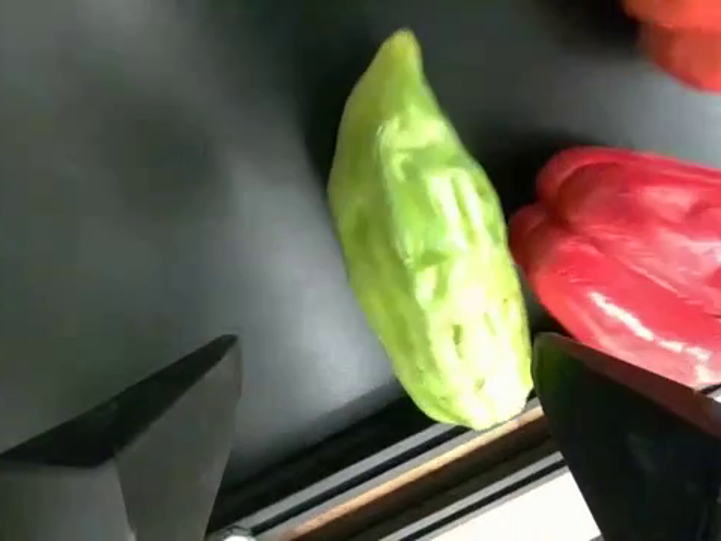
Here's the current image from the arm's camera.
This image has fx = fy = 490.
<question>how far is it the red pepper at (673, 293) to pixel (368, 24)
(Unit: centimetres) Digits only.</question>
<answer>11.9</answer>
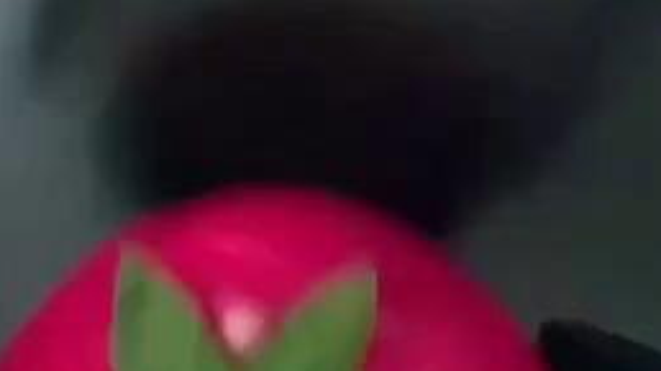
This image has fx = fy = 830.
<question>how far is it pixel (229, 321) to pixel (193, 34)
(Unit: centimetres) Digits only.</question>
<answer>3.7</answer>
